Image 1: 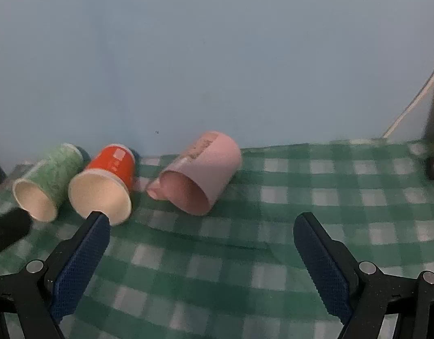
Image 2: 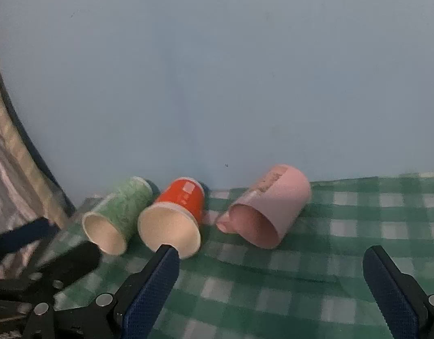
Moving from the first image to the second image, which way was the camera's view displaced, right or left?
left
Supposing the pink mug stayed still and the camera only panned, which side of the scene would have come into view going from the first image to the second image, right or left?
left
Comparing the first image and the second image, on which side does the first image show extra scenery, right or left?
right
